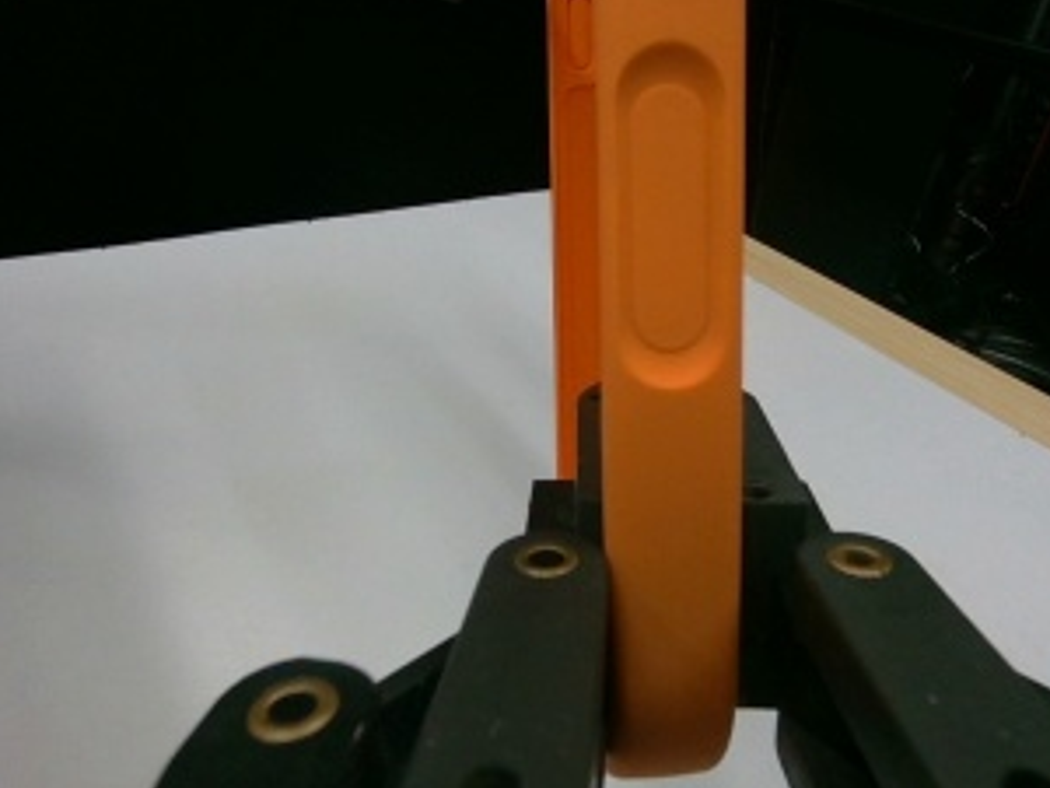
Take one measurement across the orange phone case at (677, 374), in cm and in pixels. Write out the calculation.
Physical size ~ 1.2 cm
Edge pixels: (603, 374), (740, 374)
Size in the image = 740 - 603 = 137 px
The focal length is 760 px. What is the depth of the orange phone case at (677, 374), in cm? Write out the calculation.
Distance from the camera = focal length * physical size / size in the image = 760 * 1.2 / 137 = 6.7 cm
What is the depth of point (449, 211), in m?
0.569
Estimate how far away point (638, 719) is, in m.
0.075
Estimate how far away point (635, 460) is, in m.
0.071
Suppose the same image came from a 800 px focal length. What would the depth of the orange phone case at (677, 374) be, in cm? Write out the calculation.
Distance from the camera = focal length * physical size / size in the image = 800 * 1.2 / 137 = 7.0 cm
